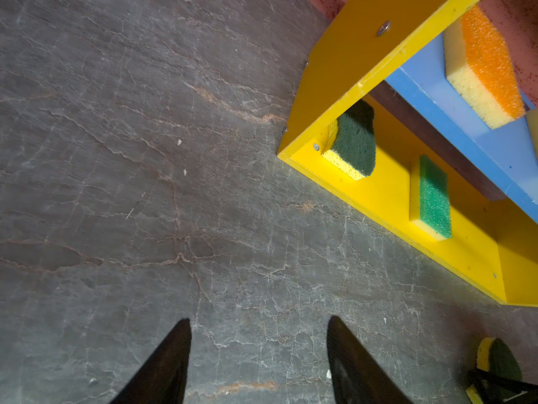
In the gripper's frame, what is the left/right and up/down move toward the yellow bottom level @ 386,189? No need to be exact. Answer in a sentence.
To center the yellow bottom level @ 386,189 on the tool axis, the gripper moves 19 centimeters to the right and 5 centimeters down.
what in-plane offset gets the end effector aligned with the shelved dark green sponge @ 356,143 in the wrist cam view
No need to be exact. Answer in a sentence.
That's 13 centimeters to the right and 2 centimeters up.
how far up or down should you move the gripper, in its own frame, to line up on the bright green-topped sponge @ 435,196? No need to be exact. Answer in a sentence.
The TCP, moving up or down in the tool frame to center on the bright green-topped sponge @ 435,196, needs to go 7 centimeters down.
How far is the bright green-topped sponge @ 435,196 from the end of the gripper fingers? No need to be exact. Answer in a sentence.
I'd put it at 38 centimeters.
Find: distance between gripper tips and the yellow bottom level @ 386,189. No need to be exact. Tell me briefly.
Roughly 31 centimeters.
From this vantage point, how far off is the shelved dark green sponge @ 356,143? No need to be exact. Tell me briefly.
Around 29 centimeters.
